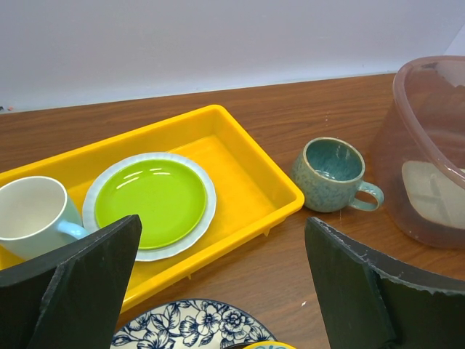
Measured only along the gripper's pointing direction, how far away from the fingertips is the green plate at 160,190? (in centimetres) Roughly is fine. 19 cm.
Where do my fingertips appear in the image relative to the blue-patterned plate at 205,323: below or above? Above.
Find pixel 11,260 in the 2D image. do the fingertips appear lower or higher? Higher.
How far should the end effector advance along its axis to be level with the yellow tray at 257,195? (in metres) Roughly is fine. 0.21 m.
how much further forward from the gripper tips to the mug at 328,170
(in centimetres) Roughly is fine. 25 cm.
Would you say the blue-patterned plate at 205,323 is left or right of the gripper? Left.
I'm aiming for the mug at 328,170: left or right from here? Right.
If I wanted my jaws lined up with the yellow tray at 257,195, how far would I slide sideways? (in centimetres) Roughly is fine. Right 4 cm.
